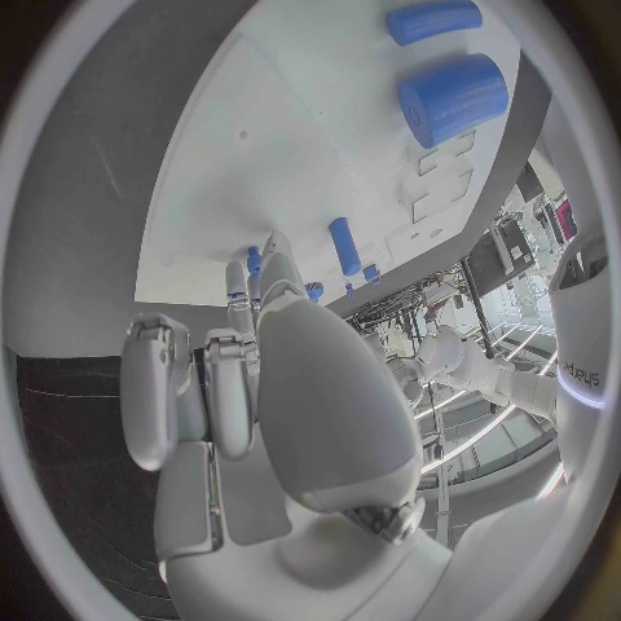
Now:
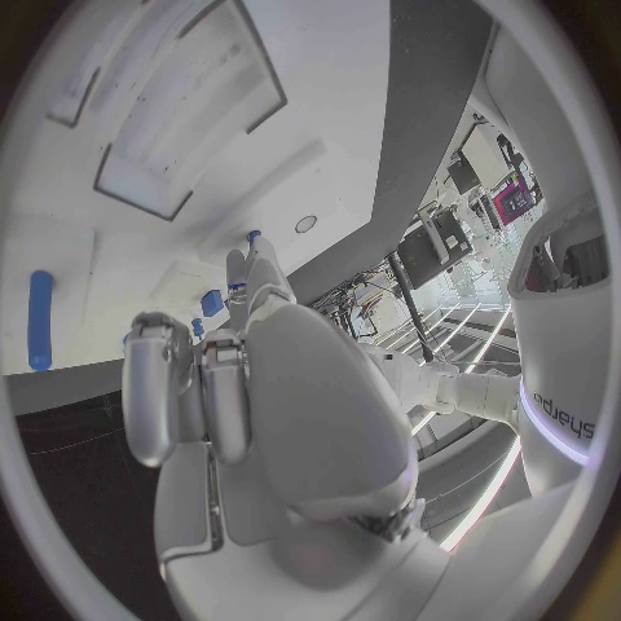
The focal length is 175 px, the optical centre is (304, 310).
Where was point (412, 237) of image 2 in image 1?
[479, 244]
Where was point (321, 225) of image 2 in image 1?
[437, 233]
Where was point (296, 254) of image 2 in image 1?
[417, 249]
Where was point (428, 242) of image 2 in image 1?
[494, 251]
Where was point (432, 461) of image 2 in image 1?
[472, 485]
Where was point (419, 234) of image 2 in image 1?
[486, 242]
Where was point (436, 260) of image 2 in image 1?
[501, 270]
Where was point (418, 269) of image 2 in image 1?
[483, 276]
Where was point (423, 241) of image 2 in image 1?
[490, 249]
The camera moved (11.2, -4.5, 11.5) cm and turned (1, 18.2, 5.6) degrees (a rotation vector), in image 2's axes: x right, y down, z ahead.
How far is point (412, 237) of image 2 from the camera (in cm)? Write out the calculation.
In image 1: (479, 244)
Lens distortion: too large to triangulate
Estimated depth ≈ 116.7 cm
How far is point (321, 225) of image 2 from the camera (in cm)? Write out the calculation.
In image 1: (437, 233)
Lens distortion: too large to triangulate
Estimated depth ≈ 17.8 cm
